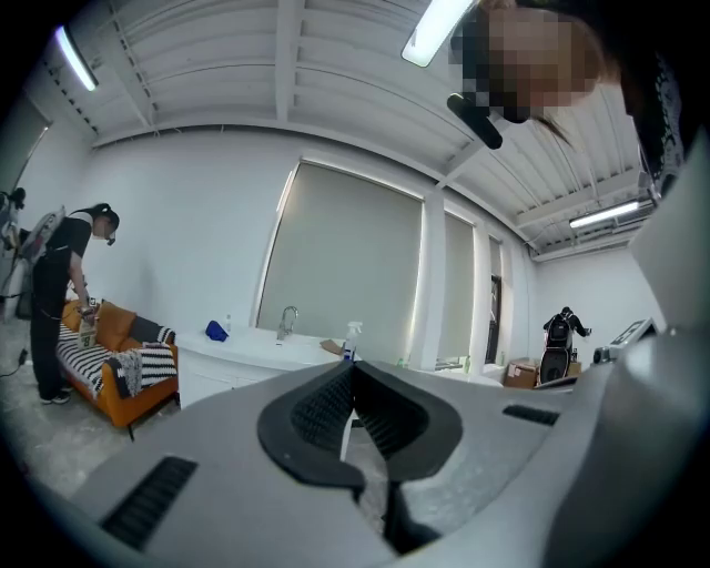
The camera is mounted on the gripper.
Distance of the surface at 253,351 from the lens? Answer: Approximately 0.79 meters.
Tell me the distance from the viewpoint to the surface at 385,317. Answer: It's 1.65 meters away.
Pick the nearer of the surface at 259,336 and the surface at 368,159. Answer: The surface at 259,336.
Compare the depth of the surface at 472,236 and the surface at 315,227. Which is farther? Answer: The surface at 472,236, by depth.
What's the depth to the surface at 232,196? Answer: Roughly 1.14 meters.
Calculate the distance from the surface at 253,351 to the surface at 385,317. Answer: They're about 1.22 meters apart.
